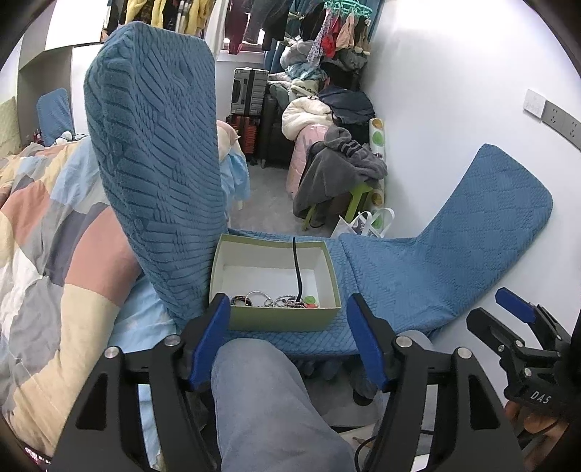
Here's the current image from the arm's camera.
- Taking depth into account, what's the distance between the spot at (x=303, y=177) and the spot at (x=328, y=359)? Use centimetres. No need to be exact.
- It's about 99 cm.
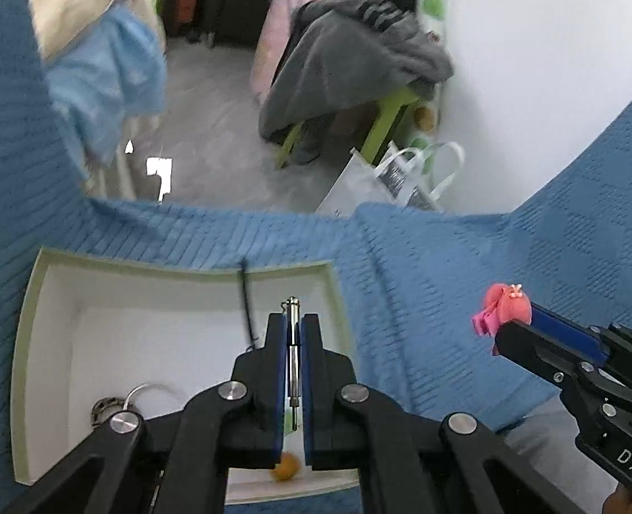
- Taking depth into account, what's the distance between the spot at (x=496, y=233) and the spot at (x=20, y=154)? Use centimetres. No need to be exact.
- It's about 69 cm.
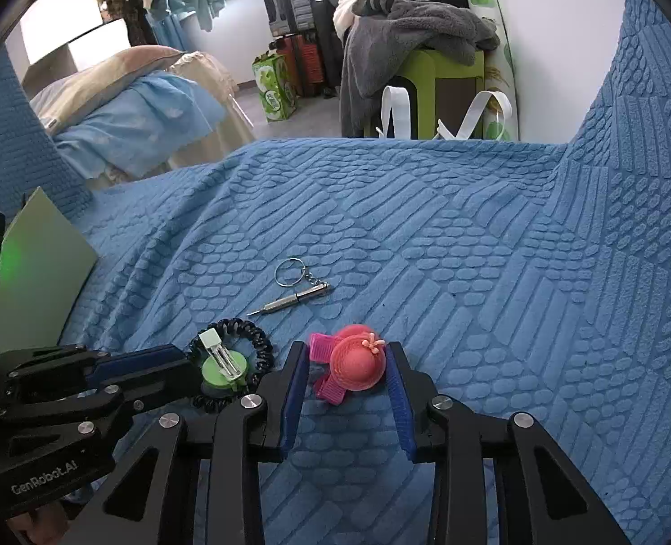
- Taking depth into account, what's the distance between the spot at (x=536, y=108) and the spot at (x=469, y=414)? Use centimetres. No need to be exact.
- It's about 64 cm.
